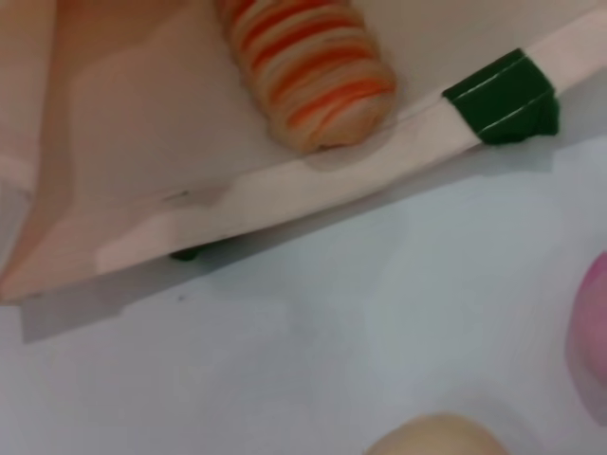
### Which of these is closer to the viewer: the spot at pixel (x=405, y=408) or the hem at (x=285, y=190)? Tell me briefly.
The spot at pixel (x=405, y=408) is closer to the camera.

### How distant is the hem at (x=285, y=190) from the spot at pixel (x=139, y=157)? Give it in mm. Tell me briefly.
Around 72 mm, point to point.

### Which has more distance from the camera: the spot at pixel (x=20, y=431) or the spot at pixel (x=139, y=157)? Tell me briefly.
The spot at pixel (x=139, y=157) is the farther one.

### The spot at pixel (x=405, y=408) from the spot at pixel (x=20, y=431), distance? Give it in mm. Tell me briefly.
146 mm or so.

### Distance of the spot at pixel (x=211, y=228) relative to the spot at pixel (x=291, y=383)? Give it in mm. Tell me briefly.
Around 73 mm.

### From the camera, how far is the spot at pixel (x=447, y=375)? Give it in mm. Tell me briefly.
It's 217 mm away.

